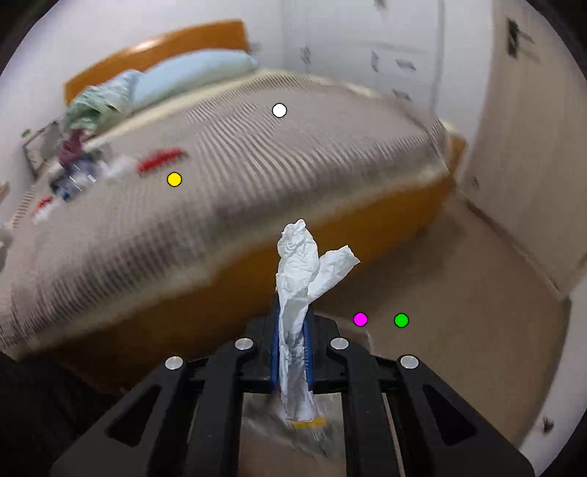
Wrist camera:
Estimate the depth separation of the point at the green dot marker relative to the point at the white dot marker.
about 3.3 in
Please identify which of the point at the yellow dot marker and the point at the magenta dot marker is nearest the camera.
the point at the yellow dot marker
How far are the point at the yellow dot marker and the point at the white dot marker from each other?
about 14.8 in
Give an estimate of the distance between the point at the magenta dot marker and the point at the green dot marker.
about 5.4 in
